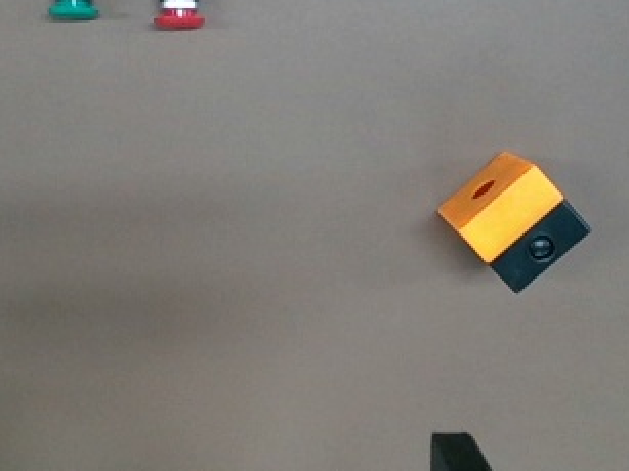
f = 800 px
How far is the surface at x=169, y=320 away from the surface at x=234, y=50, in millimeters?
It comes to 229 millimeters.

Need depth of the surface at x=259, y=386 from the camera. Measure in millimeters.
The surface at x=259, y=386 sits about 681 millimeters away.

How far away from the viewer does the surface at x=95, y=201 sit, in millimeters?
It's about 632 millimeters away.

